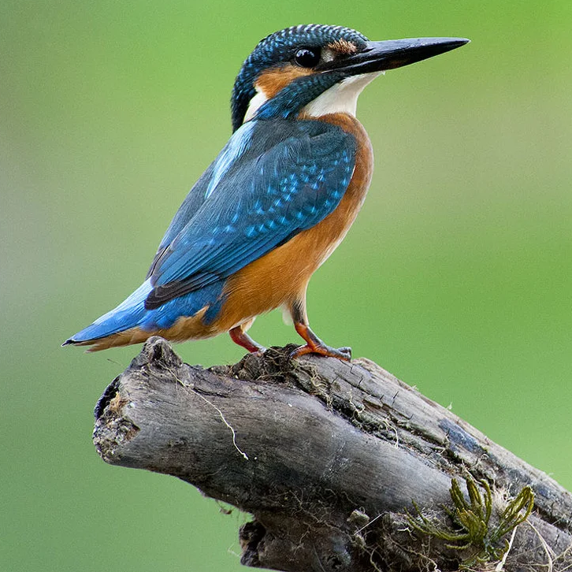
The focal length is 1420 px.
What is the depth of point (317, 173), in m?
0.510
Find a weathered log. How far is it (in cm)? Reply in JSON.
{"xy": [350, 469], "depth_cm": 43.9}
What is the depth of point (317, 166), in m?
0.513
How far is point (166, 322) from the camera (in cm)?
47.1
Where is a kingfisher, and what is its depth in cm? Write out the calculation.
Position in the image: (268, 195)
Opposite edges: (172, 339), (366, 41)
Size in pixels = sqrt((366 - 172)^2 + (339 - 41)^2) = 356 px
Physical size: about 12.8 cm
Distance = focal length * physical size / size in pixels = 1420 * 12.8 / 356 = 51.1 cm
